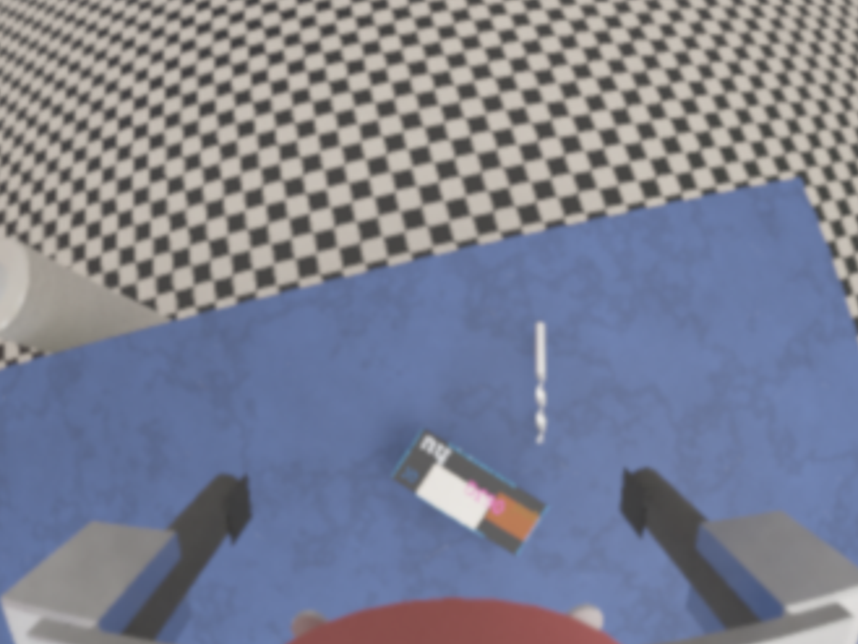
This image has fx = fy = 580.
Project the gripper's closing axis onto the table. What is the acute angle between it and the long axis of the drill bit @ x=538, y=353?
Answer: 88°
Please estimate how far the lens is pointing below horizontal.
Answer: 78°
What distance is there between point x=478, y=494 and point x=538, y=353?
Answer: 11 cm
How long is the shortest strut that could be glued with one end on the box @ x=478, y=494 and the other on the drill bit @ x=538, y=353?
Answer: 3 cm
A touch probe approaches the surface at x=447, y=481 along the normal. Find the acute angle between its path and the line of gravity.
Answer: 0°
